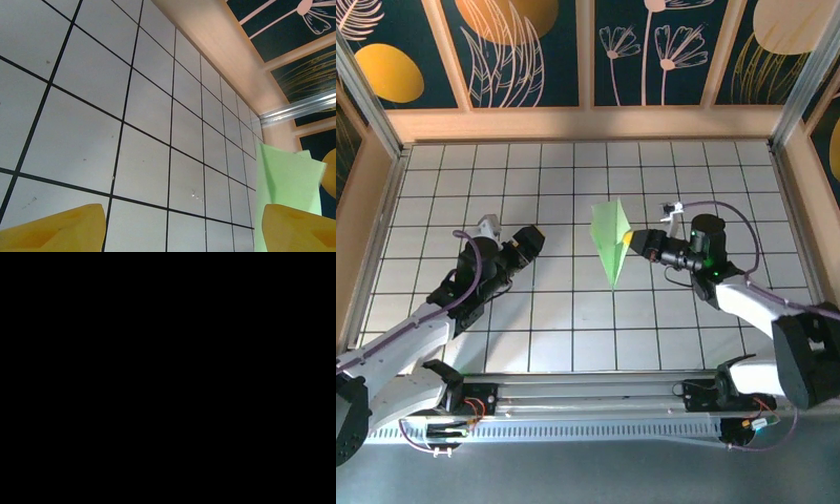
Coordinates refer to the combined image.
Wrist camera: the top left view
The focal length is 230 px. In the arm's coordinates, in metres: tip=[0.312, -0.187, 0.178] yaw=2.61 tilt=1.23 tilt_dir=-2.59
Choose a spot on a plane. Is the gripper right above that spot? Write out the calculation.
Plane: at (285, 176)
Spot straight below the gripper: (12, 237)
Gap right in the image ≈ 0.148 m
Gap up in the image ≈ 0.054 m
Image right, in the arm's axes = (cos(yaw), sin(yaw)) = (cos(2.61), sin(2.61)) = (-0.862, 0.507)
Image up, in the arm's axes = (-sin(yaw), cos(yaw)) = (-0.507, -0.862)
Move = gap right * image right + gap up * image up = 0.148 * (-0.862, 0.507) + 0.054 * (-0.507, -0.862) = (-0.155, 0.028) m
New position = tip + move = (0.312, -0.187) + (-0.155, 0.028) = (0.157, -0.159) m
Distance to move = sqrt((-0.155)^2 + 0.028^2) = 0.158 m
Lined up (within 0.02 m)? 0.158 >= 0.02, so no
